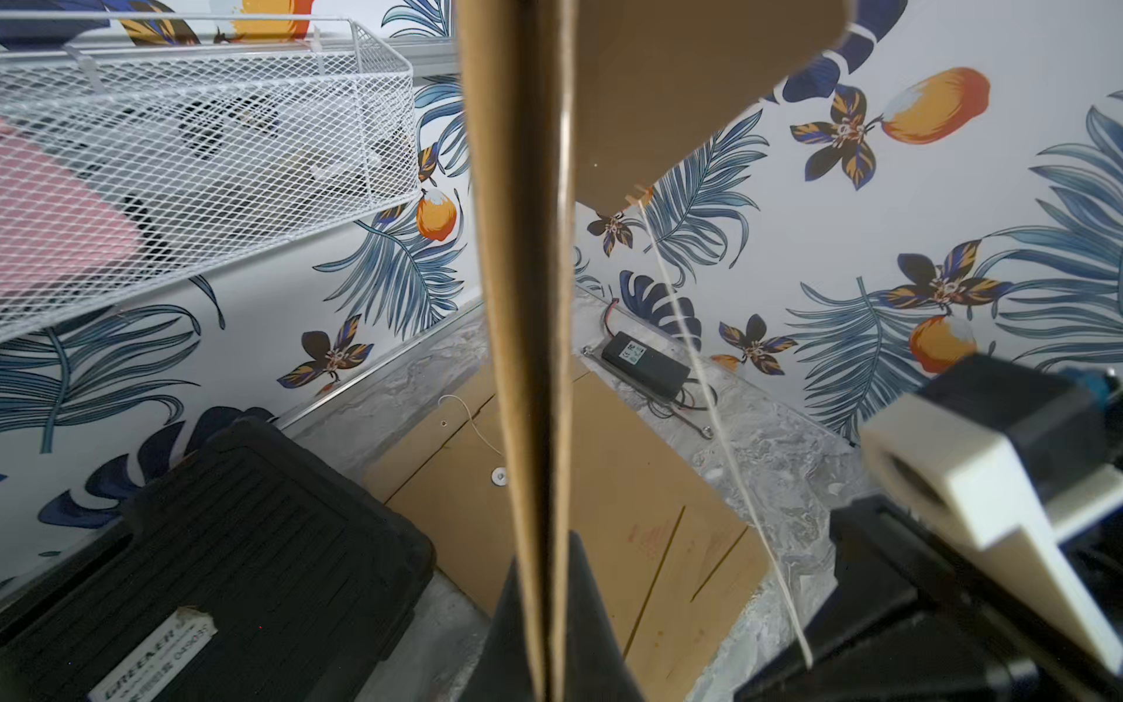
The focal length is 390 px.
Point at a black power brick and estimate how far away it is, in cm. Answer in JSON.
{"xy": [657, 371], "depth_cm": 66.6}
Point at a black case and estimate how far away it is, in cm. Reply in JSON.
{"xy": [255, 539], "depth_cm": 35.3}
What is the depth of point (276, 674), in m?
0.295
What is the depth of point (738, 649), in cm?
41.9
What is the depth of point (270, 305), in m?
0.447
